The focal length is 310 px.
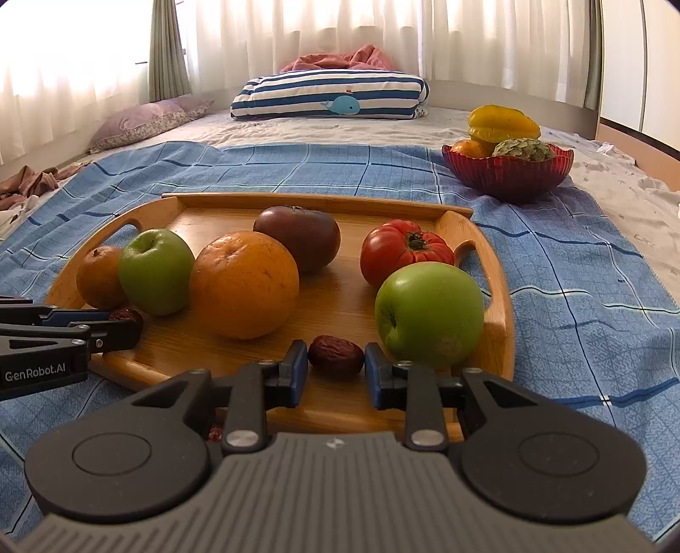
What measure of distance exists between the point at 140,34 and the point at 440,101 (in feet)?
5.48

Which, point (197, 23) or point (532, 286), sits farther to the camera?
point (197, 23)

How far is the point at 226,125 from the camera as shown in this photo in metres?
1.05

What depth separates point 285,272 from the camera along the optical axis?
0.18 metres

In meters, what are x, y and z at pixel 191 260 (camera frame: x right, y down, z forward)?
(-0.100, -0.007, 0.204)

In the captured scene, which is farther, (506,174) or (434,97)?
(434,97)

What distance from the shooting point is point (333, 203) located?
0.34 m

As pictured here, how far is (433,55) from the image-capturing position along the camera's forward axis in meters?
1.22

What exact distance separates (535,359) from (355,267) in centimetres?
15.5

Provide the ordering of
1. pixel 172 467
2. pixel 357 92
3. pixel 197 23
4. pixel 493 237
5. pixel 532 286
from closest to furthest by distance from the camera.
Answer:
pixel 172 467
pixel 532 286
pixel 493 237
pixel 357 92
pixel 197 23

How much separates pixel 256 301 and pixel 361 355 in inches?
2.50

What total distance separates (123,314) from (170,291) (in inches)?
1.69

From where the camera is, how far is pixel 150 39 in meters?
1.16

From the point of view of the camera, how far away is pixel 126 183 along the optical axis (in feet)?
1.57

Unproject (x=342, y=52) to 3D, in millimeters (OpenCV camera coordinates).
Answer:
(32, -1096, 1323)

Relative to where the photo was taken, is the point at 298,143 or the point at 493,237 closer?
the point at 493,237

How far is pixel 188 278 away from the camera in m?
0.20

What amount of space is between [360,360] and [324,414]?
40 millimetres

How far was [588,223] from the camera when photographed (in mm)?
335

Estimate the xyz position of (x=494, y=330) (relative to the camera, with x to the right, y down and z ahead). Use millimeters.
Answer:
(91, 34, 164)

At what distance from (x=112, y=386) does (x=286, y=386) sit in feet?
0.51

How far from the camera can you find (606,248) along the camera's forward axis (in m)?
0.27

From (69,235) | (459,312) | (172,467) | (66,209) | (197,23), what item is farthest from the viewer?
(197,23)
